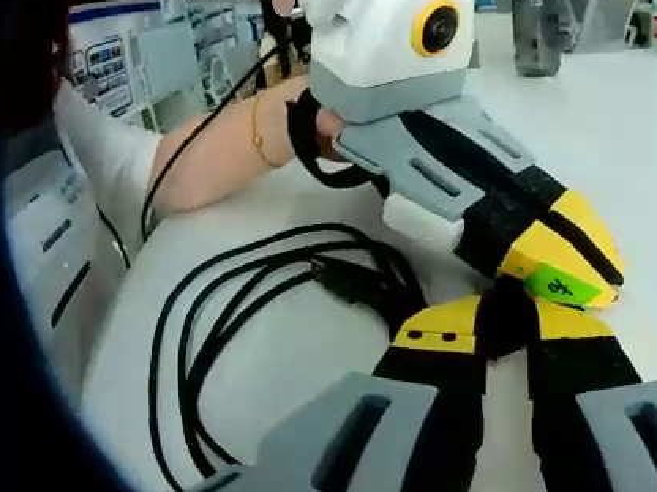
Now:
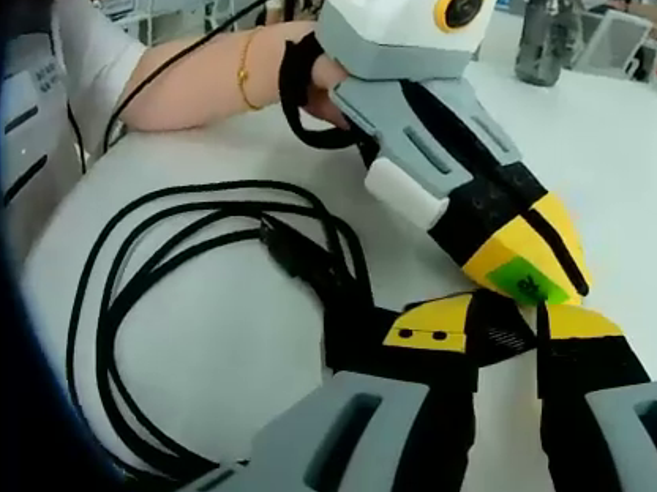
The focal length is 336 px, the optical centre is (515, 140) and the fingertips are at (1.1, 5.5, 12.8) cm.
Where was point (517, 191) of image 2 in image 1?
[533, 196]
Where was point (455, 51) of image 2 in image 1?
[444, 72]
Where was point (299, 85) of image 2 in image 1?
[310, 139]
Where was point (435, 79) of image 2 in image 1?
[432, 104]
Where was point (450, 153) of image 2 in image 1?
[459, 174]
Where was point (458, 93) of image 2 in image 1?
[460, 111]
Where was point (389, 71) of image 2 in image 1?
[384, 109]
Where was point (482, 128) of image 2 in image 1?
[489, 139]
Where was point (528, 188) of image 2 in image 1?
[544, 190]
